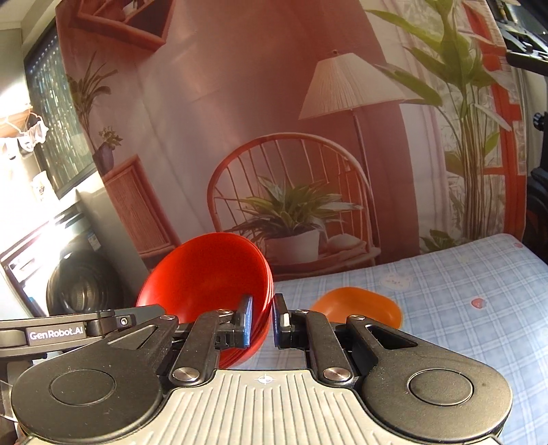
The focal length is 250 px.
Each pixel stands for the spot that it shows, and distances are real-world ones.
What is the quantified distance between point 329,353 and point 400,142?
54.7cm

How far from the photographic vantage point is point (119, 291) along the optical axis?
50.87 inches

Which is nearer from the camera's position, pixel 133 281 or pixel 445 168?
pixel 445 168

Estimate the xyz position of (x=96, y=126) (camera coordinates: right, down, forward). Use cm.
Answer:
(-49.3, -33.3, 59.2)

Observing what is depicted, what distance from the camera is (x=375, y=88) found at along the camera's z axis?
0.424m

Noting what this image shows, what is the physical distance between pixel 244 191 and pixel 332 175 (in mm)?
210

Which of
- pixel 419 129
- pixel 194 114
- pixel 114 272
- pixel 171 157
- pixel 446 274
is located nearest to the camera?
pixel 446 274

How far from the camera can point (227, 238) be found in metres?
0.185

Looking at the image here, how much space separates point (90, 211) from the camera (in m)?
1.229

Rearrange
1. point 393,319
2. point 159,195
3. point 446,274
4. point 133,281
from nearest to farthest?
1. point 393,319
2. point 446,274
3. point 159,195
4. point 133,281

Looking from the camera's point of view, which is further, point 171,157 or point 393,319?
point 171,157

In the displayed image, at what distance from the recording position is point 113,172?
65.1 centimetres

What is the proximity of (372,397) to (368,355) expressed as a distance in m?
0.021

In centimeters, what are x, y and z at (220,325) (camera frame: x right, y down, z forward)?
(-1.6, 3.3, 9.2)

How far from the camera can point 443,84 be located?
0.374 metres

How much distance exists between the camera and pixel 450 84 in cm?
36.8

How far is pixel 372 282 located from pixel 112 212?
1.269 m

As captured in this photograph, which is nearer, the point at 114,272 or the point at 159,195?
the point at 159,195

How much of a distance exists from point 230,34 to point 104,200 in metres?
1.107

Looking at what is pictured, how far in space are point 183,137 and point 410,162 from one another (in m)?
0.533

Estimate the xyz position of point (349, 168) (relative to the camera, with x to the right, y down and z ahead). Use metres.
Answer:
(0.191, -0.155, 0.526)

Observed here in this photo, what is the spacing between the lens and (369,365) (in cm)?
6.3

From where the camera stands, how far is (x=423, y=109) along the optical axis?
1.371 ft
